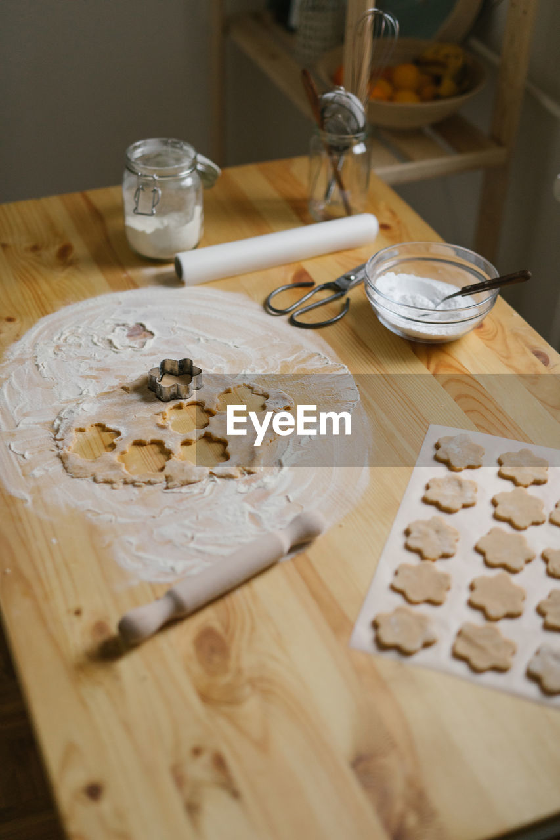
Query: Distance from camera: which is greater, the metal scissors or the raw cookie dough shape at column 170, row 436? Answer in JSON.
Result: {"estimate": "metal scissors"}
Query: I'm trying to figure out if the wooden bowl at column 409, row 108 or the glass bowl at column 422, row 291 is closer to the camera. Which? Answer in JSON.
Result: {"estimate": "glass bowl"}
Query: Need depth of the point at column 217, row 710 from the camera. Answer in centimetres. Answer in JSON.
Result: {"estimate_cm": 121}
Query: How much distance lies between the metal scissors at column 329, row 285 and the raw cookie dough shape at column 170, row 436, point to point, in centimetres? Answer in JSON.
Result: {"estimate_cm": 38}
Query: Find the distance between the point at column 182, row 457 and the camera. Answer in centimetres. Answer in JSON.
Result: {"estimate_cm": 144}
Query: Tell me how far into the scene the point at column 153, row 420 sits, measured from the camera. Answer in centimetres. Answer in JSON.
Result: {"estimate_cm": 147}
